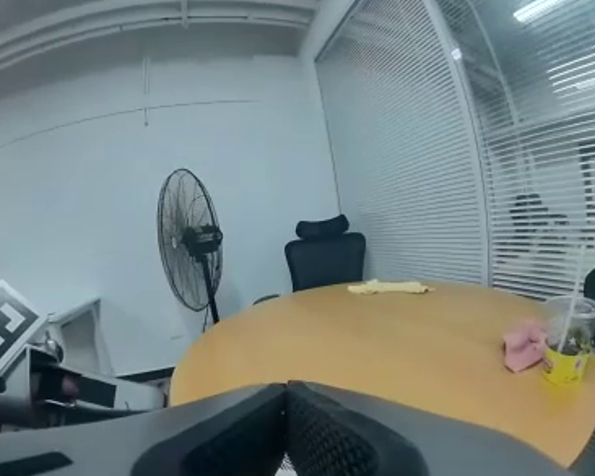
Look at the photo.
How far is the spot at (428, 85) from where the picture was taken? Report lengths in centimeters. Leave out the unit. 93
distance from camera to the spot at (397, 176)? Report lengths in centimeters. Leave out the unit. 122
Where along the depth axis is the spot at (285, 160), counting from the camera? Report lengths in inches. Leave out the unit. 76
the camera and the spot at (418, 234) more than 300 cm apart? no
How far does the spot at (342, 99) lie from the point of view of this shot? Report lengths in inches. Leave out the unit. 62
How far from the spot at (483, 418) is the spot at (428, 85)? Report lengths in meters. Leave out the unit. 1.20
